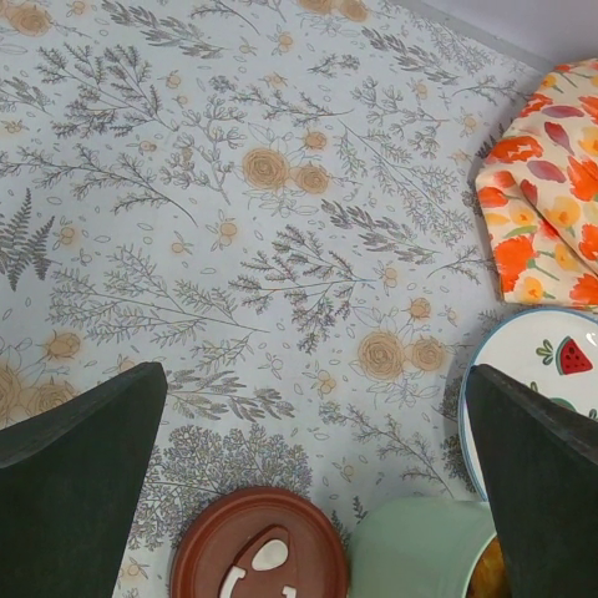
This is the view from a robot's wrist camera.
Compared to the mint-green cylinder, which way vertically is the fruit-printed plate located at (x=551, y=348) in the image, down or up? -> Up
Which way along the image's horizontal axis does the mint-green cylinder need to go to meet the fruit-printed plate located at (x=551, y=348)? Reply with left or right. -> Right
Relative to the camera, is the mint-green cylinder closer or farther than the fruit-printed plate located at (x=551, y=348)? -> Closer
